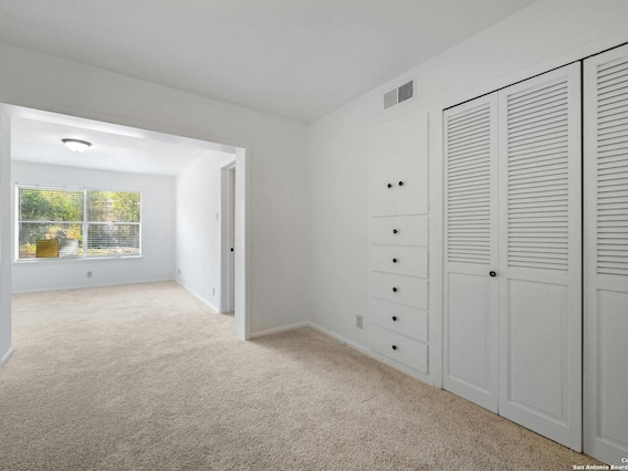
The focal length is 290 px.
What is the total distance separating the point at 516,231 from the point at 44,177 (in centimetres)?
800

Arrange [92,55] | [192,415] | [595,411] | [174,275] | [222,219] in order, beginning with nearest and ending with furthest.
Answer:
[595,411]
[192,415]
[92,55]
[222,219]
[174,275]

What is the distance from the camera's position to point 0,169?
2440 mm

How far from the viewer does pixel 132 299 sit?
17.1ft

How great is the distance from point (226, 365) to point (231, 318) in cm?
148

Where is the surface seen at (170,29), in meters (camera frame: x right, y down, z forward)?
(-1.00, -1.44, 2.00)

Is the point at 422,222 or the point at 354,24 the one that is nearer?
the point at 354,24

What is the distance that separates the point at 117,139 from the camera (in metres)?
4.29

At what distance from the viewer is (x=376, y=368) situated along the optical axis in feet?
8.52

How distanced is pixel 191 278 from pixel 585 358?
588 centimetres

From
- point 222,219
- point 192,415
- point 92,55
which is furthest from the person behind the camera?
point 222,219

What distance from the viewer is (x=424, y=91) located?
7.85 ft

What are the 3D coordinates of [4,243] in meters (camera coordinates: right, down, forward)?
(-2.89, 0.08, 2.69)

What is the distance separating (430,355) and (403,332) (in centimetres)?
29

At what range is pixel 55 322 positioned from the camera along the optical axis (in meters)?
3.87

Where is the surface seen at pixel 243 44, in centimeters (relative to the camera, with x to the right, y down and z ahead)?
(-53, -144, 217)

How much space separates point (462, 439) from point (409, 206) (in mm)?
1657

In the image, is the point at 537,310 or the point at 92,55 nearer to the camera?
the point at 537,310

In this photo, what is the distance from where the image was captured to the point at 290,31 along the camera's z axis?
2022mm

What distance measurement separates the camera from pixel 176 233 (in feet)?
23.6

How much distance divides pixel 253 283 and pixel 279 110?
2.04m

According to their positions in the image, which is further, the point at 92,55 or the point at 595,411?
the point at 92,55

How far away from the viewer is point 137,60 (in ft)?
7.74
